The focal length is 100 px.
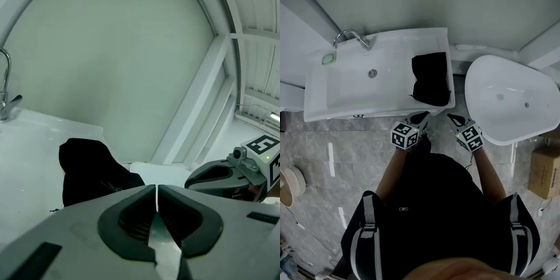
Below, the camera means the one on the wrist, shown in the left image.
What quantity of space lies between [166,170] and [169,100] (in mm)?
763

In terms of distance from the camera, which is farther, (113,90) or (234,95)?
(234,95)

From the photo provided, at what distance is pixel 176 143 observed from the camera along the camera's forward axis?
3.619 ft

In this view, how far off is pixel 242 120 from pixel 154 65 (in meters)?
3.643

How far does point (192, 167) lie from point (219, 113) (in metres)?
1.175

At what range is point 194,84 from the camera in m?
0.972

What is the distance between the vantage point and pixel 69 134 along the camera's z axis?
0.443 meters

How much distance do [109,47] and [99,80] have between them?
0.216 m

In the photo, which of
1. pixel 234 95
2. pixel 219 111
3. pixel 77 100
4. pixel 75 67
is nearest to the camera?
pixel 75 67

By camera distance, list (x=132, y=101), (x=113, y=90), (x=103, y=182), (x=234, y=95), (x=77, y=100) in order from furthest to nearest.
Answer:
(x=234, y=95) > (x=132, y=101) > (x=113, y=90) > (x=77, y=100) > (x=103, y=182)

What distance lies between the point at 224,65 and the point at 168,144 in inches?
72.08

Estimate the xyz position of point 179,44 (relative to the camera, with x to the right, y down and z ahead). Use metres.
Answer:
(0.340, -0.890, 0.670)

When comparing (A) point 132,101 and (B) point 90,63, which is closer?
(B) point 90,63

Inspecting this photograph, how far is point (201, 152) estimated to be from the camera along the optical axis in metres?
2.251

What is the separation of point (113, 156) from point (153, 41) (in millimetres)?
850

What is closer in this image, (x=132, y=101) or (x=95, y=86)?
(x=95, y=86)

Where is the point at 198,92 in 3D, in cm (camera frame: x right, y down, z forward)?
(63.9, -53.2, 94.6)

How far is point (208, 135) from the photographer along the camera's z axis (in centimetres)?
161.0

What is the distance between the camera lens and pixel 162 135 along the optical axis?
1.184m

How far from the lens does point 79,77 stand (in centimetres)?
47.9

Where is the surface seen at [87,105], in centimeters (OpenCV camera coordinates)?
(-33.0, -21.3, 58.8)

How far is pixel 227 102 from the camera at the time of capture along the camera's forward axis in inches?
75.12

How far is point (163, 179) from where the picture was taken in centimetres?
102.7
